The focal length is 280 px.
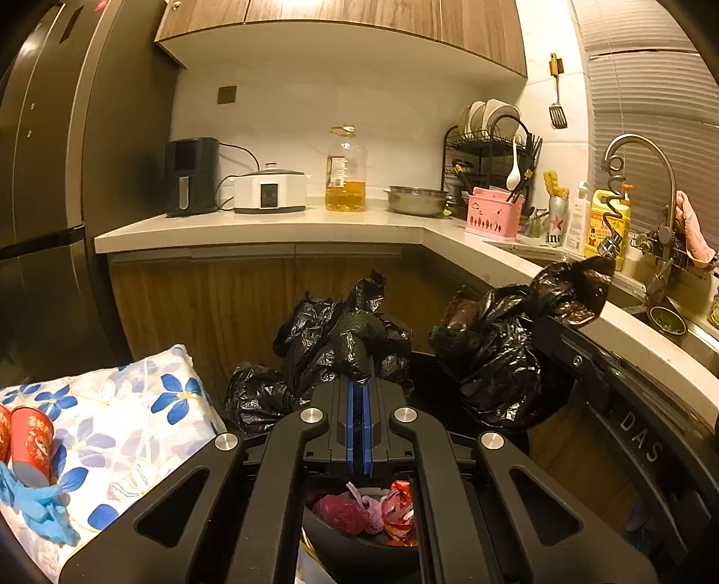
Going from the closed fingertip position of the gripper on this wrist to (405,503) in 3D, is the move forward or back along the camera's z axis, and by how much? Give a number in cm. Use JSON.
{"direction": "forward", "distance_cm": 19.1}

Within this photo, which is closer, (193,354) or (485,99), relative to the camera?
(193,354)

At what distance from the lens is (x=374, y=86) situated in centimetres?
101.4

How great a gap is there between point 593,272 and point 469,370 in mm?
88

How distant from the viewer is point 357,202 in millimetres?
995

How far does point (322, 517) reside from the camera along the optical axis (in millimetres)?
273

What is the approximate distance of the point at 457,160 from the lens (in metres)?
1.107

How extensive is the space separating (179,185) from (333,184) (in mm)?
570

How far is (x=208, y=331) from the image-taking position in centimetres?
72.5

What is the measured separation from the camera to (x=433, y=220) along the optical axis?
97.0cm

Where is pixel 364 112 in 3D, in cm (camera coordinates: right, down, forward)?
(2.9, -81.4, 105.8)

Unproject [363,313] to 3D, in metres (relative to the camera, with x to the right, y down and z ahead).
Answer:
(0.003, 0.009, 0.125)

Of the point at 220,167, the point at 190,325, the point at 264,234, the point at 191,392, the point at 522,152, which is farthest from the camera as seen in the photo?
the point at 220,167

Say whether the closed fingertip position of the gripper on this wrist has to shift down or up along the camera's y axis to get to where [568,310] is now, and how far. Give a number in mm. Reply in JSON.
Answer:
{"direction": "up", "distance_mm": 26}

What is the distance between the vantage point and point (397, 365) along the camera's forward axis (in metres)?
0.116

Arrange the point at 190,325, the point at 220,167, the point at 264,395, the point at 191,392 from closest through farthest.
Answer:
1. the point at 264,395
2. the point at 191,392
3. the point at 190,325
4. the point at 220,167

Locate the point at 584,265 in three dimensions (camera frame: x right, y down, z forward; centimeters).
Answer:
(12.4, -1.5, 11.4)

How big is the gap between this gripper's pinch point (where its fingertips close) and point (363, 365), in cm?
3.2

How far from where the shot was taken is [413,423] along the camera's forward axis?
2.90 inches

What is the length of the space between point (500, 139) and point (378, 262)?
2.247 ft

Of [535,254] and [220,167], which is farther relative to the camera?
[220,167]

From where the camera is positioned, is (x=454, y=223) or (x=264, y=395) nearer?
(x=264, y=395)

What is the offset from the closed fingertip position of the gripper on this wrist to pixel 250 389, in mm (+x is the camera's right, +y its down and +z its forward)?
(-56, 16, 3)

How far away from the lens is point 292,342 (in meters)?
0.132

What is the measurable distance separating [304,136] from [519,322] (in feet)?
3.929

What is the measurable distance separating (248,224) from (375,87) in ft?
3.054

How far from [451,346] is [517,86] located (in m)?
1.384
